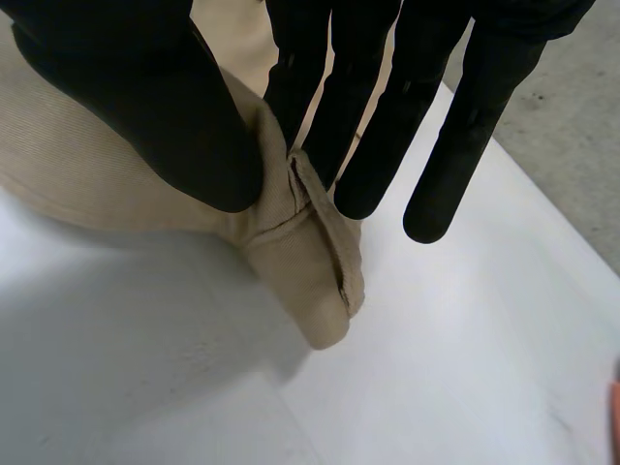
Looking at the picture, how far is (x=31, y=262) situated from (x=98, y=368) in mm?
40

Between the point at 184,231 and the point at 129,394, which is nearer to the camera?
the point at 129,394

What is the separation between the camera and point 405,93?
0.125 m

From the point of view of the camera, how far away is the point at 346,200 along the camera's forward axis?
0.137 m

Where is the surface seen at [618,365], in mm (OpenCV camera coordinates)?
(274, 120, 332)

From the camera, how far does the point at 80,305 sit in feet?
0.393

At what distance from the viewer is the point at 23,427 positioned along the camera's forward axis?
0.099 metres

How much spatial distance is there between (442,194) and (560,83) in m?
0.516

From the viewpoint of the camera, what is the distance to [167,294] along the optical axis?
13.8cm

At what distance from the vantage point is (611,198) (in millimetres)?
508

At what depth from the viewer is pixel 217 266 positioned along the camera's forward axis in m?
0.154

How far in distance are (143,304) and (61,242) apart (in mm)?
34

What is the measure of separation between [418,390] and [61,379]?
0.488ft

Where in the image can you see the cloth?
(310, 263)

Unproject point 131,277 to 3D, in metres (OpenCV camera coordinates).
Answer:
(-0.062, 0.017, 0.134)

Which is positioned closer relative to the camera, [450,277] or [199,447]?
[199,447]

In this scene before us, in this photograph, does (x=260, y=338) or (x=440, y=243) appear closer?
(x=260, y=338)

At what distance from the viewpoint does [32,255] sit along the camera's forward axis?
120mm
